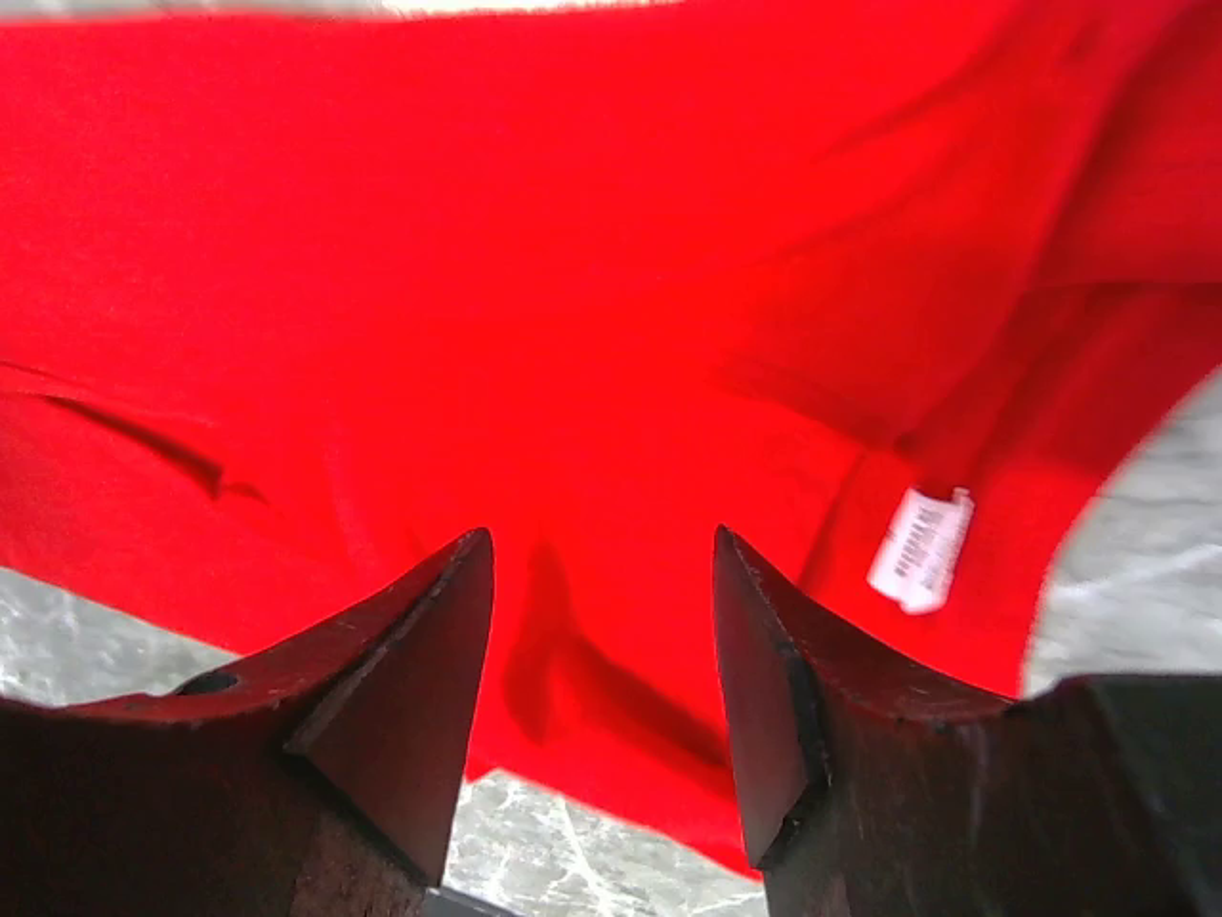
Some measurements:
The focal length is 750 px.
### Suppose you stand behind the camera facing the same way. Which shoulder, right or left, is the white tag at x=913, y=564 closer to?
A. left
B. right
B.

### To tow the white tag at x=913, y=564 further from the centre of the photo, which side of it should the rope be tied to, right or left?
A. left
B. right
B.

